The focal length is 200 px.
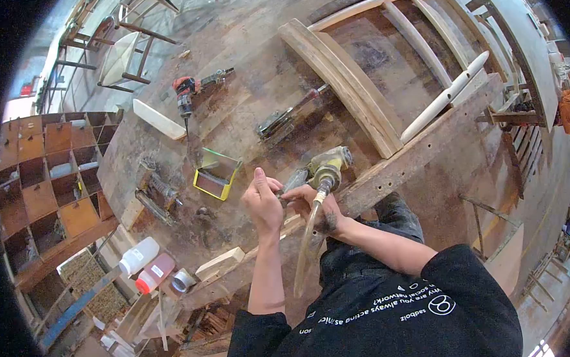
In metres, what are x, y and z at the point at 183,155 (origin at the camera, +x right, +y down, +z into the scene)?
(-0.345, -0.083, 0.608)

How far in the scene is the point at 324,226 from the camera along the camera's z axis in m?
0.366

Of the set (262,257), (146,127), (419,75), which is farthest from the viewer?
(146,127)

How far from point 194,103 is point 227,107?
0.126 m

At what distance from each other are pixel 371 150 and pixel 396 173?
4.36 inches

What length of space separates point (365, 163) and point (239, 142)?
37.4 centimetres

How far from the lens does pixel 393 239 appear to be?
0.338 m

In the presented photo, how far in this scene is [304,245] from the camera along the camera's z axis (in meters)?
0.270

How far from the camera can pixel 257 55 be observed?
0.521 meters

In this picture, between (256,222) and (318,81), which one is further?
(318,81)

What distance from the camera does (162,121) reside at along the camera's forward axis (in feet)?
1.894

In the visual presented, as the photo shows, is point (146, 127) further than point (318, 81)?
Yes

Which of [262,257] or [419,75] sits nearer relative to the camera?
[262,257]

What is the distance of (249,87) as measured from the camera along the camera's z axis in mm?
543

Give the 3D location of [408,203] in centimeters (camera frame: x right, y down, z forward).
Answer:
(98.5, 18.8, 135.4)

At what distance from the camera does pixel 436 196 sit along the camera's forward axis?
4.305 ft

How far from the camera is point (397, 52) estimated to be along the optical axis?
1.550 ft

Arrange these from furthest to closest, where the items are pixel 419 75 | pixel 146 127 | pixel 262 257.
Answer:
pixel 146 127, pixel 419 75, pixel 262 257

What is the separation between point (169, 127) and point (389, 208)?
822 millimetres

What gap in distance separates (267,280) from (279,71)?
54.5cm

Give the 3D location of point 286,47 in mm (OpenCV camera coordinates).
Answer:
(-3, -400, 511)

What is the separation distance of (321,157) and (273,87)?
0.815 ft

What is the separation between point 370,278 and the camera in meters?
0.325
